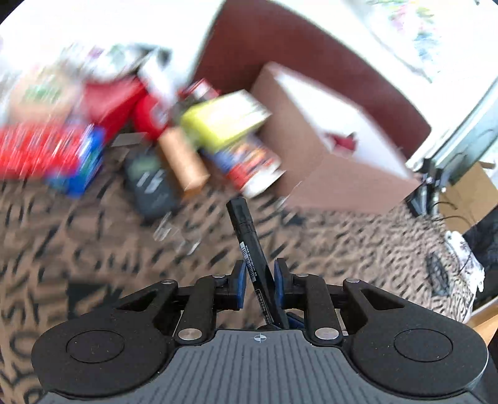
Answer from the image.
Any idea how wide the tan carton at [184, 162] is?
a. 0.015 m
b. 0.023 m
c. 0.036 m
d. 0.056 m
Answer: c. 0.036 m
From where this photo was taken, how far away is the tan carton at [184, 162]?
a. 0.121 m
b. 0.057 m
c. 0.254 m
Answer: c. 0.254 m
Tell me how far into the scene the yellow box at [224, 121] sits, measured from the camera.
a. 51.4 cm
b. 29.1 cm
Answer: b. 29.1 cm
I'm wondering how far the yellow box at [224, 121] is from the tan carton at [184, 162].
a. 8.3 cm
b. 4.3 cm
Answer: a. 8.3 cm
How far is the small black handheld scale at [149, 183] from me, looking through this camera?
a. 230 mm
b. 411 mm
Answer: a. 230 mm
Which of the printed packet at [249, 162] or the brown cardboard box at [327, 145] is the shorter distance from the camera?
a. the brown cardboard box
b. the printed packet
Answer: a. the brown cardboard box
